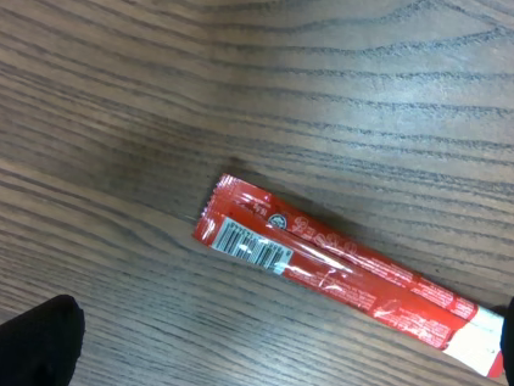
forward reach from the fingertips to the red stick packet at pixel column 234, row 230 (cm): 7.1
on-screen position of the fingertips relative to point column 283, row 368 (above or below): above
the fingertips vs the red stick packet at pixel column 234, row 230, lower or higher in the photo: lower
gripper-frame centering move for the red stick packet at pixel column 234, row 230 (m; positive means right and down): (-0.021, 0.022)
